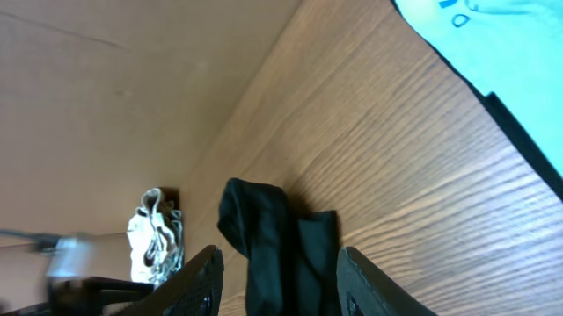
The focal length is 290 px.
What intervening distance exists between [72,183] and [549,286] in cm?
86.4

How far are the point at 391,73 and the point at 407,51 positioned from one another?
0.092 ft

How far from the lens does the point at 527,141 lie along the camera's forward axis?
0.22 meters

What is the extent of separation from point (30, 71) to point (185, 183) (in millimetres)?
497

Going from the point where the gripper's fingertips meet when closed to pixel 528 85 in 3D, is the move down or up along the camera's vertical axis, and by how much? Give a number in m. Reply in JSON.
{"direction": "up", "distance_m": 0.089}

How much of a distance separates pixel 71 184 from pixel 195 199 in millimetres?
302

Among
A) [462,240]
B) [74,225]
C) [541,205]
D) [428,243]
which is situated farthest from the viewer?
[74,225]

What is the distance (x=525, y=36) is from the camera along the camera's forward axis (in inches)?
8.57

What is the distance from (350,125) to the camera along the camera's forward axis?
1.231 feet

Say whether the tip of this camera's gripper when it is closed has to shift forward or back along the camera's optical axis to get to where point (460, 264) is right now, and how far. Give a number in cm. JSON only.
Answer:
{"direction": "forward", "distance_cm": 16.1}

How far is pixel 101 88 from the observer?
50.1cm

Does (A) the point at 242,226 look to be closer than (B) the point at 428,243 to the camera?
No

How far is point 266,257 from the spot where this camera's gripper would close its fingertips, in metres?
0.31

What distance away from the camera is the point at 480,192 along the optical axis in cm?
24.8

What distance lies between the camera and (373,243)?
33.0cm

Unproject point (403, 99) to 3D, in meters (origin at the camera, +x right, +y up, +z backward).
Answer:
(0.138, 0.064, -0.317)

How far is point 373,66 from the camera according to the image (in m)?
0.35

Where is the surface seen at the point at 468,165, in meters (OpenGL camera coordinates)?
(0.173, -0.008, -0.258)

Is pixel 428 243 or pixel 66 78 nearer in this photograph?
pixel 428 243

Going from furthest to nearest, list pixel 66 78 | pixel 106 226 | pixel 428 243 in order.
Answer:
1. pixel 106 226
2. pixel 66 78
3. pixel 428 243

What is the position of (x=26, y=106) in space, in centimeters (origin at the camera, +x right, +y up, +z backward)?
(-43.1, 8.6, -48.2)

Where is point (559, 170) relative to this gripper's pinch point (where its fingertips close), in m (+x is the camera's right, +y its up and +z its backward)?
(0.200, 0.025, -0.107)

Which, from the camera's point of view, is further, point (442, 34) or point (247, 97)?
point (247, 97)

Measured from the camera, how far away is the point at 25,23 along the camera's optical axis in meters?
0.38

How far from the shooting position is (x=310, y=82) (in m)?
0.45

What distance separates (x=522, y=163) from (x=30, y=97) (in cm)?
66.5

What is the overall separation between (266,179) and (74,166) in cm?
46.8
